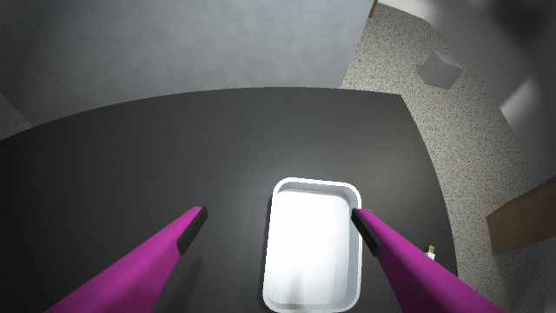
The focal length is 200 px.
Operator: The spot at pixel column 314, row 158 and the tray at column 313, row 248: which of them is farther from the lens?
(A) the spot at pixel column 314, row 158
(B) the tray at column 313, row 248
Robot: (A) the spot at pixel column 314, row 158
Operator: What is the Euclidean distance between the tray at column 313, row 248 and the spot at pixel column 108, row 56?
(A) 77.4 cm
(B) 167.8 cm
(C) 35.7 cm
(D) 16.5 cm
Robot: (A) 77.4 cm
Operator: The spot at pixel column 320, row 236 vs the spot at pixel column 210, row 6, which is nearer the lens?
(A) the spot at pixel column 210, row 6
(B) the spot at pixel column 320, row 236
Robot: (B) the spot at pixel column 320, row 236
Operator: What's the spatial distance between the spot at pixel column 146, row 50 and the spot at pixel column 145, row 27?
(A) 4.3 cm
(B) 1.0 cm
(C) 2.1 cm
(D) 8.6 cm
Robot: (D) 8.6 cm
Operator: Less than 20 cm from the camera: is that where the spot at pixel column 108, row 56 is?
(A) No
(B) Yes
Robot: (A) No
